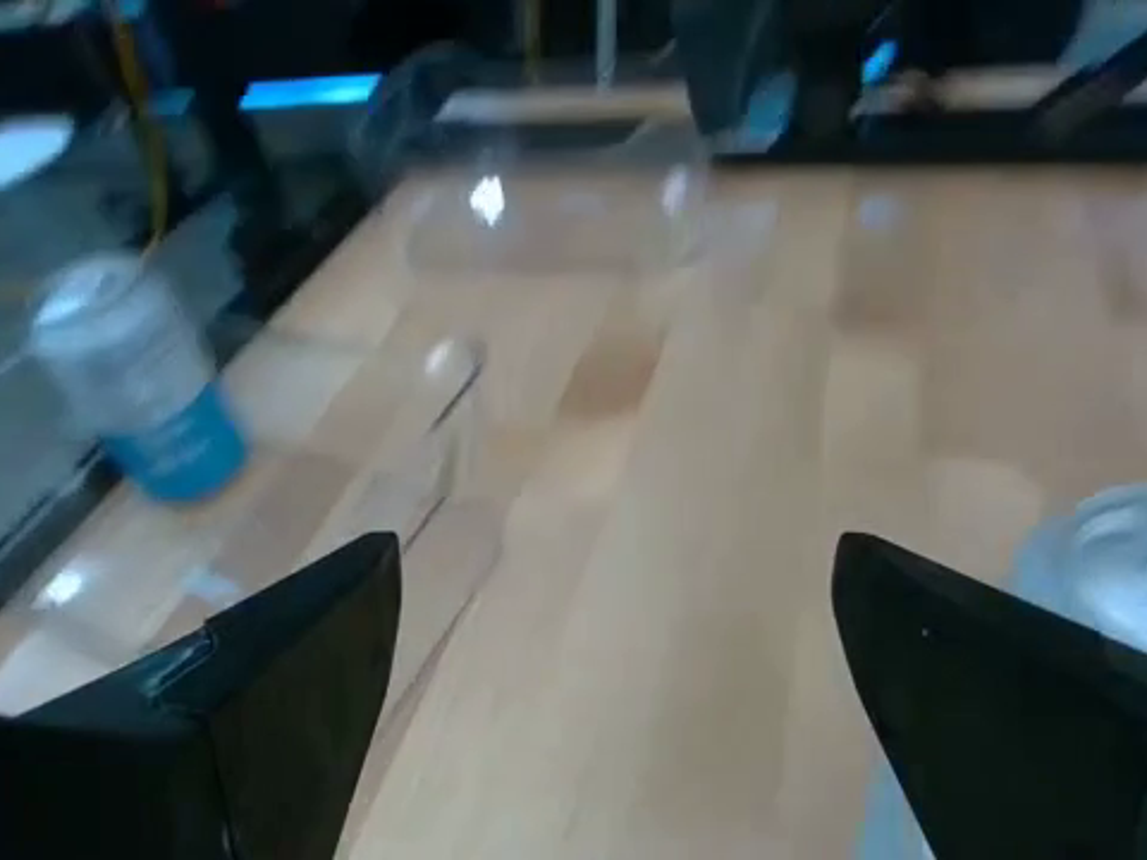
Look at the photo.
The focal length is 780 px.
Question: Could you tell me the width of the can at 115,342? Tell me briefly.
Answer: It measures about 7.0 centimeters.

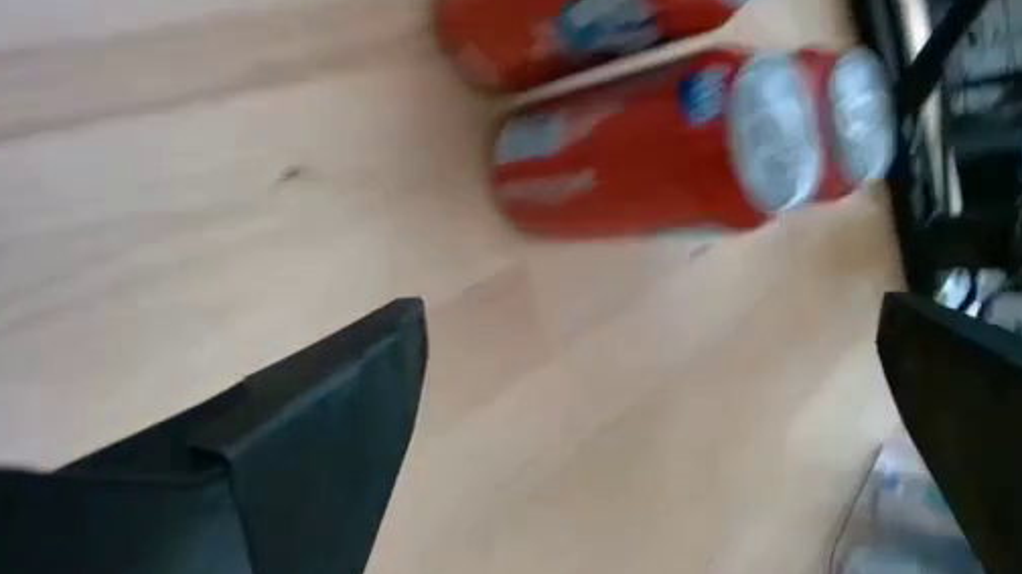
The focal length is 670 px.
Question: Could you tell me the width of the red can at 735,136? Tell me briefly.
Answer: It measures about 5.5 centimeters.

